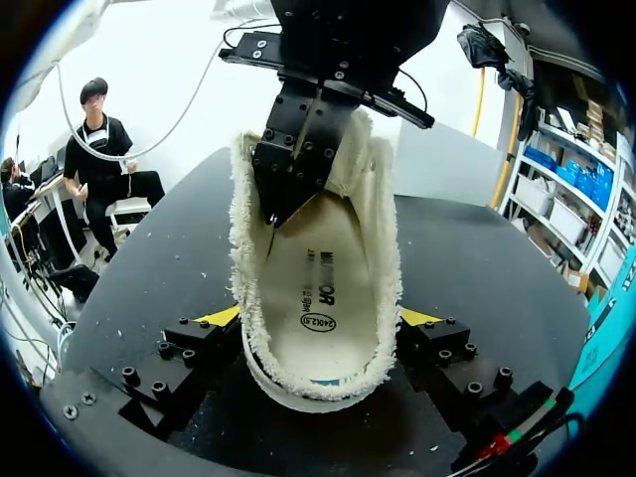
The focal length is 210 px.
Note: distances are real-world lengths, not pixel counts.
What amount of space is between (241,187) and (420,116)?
4.35 inches

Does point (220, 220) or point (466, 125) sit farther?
point (466, 125)

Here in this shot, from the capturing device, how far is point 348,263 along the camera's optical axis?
14.3cm

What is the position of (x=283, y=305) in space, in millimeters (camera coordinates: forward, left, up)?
(106, 18, -37)

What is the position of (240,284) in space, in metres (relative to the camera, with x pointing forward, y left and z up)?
(0.084, 0.033, -0.021)

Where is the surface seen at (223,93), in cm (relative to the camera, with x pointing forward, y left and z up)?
(107.0, 63.8, 95.2)

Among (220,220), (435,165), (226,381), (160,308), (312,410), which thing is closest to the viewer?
(312,410)

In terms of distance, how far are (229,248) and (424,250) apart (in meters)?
0.19

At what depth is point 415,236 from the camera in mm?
226

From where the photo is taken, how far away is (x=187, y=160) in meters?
1.30

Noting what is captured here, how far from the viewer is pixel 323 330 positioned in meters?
0.09

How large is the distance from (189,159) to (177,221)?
1476 mm

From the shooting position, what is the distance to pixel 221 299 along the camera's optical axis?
128 mm

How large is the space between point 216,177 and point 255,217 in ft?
0.88

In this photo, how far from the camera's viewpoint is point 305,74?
88 millimetres

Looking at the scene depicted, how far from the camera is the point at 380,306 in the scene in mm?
88

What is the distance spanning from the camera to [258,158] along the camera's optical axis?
11.0 centimetres

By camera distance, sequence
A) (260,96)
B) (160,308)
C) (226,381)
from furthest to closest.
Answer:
(260,96) → (160,308) → (226,381)

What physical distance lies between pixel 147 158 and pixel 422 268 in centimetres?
192.9

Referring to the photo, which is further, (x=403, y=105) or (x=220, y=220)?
(x=220, y=220)

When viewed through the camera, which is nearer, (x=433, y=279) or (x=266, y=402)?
(x=266, y=402)

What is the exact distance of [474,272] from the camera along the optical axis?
0.18 m

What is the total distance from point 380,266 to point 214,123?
1.54 meters
